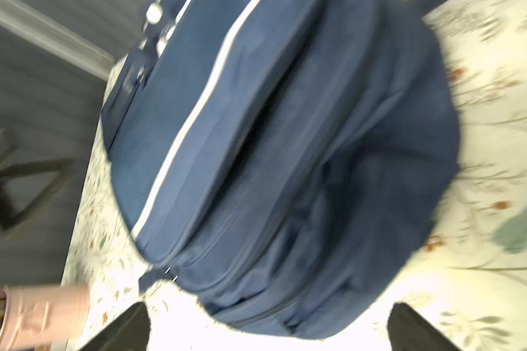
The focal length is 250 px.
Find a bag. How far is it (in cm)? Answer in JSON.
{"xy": [280, 120], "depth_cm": 15.2}
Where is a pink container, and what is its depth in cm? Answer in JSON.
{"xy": [46, 310], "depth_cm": 42.2}
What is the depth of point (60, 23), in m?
0.64
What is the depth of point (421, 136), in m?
0.18
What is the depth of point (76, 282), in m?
0.52
